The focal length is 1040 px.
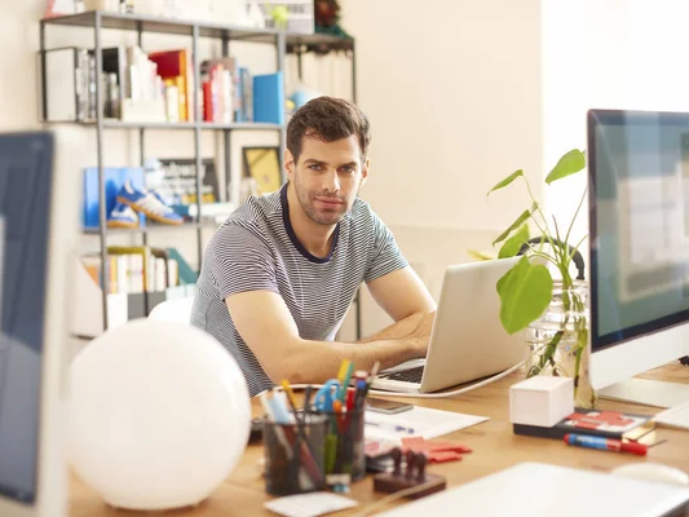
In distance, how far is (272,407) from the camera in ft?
4.20

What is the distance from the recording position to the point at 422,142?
4.79m

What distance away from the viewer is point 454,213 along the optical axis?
4675 millimetres

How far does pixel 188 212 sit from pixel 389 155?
3.48 ft

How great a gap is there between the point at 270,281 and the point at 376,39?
9.30 ft

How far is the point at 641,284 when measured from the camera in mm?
1685

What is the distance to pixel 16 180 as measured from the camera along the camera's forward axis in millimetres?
877

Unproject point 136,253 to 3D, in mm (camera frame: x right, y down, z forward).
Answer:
(-846, -18, 4216)

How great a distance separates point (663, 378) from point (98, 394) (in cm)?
128

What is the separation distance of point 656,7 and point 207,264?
239 centimetres

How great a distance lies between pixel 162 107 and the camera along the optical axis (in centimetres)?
426

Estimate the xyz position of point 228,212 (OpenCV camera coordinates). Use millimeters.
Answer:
(-516, -204, 4607)

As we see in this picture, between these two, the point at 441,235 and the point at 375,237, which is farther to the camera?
the point at 441,235

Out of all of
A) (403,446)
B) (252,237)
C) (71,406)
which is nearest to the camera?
(71,406)

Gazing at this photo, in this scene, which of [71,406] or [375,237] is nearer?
[71,406]

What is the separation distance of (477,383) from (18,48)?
9.19 ft

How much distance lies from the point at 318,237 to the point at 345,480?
1.33 meters

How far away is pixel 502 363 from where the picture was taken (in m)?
2.09

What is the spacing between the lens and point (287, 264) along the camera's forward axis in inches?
99.2

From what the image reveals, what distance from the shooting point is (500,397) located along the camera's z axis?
6.16ft

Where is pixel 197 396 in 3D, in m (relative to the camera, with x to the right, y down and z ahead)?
(-0.16, 0.15, 1.16)

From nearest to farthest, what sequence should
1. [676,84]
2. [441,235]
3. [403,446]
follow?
[403,446], [676,84], [441,235]

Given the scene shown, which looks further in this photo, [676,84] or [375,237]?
[676,84]
